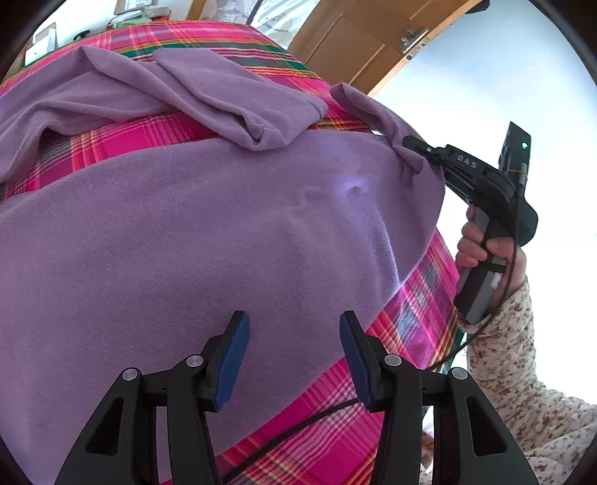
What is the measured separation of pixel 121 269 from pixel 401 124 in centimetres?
31.8

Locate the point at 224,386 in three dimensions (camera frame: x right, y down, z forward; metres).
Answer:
(-0.027, 0.048, 0.072)

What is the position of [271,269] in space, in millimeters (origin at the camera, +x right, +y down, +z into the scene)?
(-15, 8, 134)

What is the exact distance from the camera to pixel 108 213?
3.78 inches

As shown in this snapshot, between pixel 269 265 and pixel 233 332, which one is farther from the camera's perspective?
pixel 269 265

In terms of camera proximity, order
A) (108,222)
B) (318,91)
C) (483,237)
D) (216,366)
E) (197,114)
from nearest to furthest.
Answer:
(216,366)
(108,222)
(197,114)
(483,237)
(318,91)

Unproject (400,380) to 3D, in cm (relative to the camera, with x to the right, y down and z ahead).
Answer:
(3.4, 4.2, 6.4)

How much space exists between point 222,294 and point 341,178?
139mm

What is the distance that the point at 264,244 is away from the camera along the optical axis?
0.14m

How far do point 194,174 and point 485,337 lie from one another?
1.068ft

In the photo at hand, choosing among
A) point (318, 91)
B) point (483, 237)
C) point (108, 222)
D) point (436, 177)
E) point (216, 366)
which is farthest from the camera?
point (318, 91)

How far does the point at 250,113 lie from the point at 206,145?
4.5 cm

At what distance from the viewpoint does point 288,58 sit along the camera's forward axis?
294 millimetres

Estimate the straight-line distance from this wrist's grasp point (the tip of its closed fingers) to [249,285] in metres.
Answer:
0.03

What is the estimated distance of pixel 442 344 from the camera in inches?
8.10

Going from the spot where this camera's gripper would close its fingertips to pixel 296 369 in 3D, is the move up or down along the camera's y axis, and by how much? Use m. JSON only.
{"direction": "down", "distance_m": 0.031}

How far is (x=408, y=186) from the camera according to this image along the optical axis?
0.760 ft

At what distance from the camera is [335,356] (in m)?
0.14

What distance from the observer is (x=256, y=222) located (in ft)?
0.46

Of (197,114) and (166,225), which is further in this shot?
(197,114)

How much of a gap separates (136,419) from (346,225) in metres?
0.17

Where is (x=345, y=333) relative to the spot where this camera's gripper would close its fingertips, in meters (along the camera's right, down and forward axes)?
(0.023, 0.002, -0.026)

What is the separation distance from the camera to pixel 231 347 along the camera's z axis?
87mm

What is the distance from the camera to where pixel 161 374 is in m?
0.07

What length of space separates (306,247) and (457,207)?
1.13 meters

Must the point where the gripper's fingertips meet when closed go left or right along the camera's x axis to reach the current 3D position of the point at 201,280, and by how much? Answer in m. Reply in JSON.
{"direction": "left", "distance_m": 0.050}

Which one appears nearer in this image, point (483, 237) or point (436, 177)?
point (483, 237)
